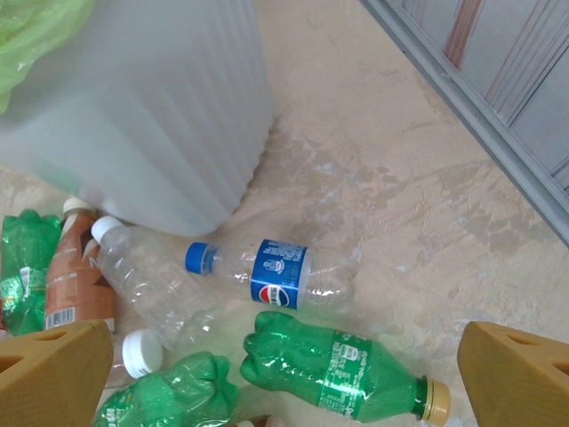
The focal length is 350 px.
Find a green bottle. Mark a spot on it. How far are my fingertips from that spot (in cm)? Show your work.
Where the fingertips would meet: pixel (284, 337), depth ≈ 9.4 cm
Green bottle: pixel (338, 365), depth ≈ 26.0 cm
Ahead = object depth - fingertip depth = 26.0 - 9.4 = 16.6 cm
Right of the fingertips ≈ 4.1 cm
Down from the fingertips ≈ 8.1 cm
Straight-line distance = sqrt(ahead^2 + right^2 + down^2) = sqrt(16.6^2 + 4.1^2 + 8.1^2) = 18.9 cm
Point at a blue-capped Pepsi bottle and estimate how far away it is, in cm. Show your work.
Pixel: (267, 271)
Edges: (186, 257), (353, 288)
Apparent span = sqrt((353 - 186)^2 + (288 - 257)^2) = 170 px
Physical span ≈ 15.4 cm
Depth = focal length * physical span / apparent span = 350 * 15.4 / 170 = 31.7 cm
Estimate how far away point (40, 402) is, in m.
0.069
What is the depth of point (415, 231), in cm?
34.5
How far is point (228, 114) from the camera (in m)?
0.273
